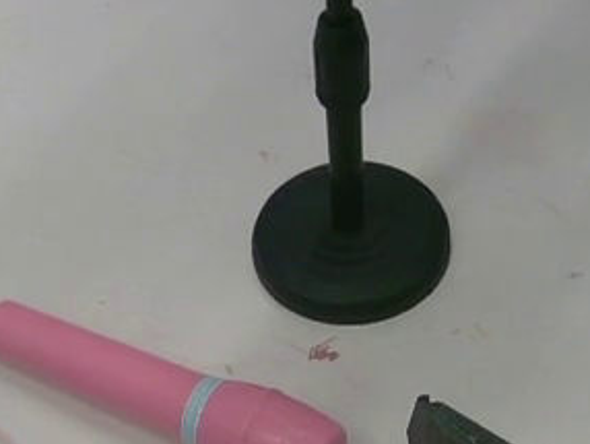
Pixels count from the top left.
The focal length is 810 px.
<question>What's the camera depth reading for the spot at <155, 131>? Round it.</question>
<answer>approx. 55 centimeters</answer>
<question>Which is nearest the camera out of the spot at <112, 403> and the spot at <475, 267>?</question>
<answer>the spot at <112, 403></answer>
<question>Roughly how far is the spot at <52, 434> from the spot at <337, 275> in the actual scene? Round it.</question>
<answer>approx. 17 centimeters</answer>
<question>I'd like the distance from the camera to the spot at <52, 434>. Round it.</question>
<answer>approx. 40 centimeters</answer>
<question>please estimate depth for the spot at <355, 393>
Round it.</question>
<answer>approx. 40 centimeters</answer>
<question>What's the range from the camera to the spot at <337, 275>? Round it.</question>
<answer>approx. 43 centimeters</answer>
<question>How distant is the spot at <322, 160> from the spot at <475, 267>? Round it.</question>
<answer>approx. 12 centimeters</answer>
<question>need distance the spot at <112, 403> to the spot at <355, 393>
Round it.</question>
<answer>approx. 12 centimeters</answer>
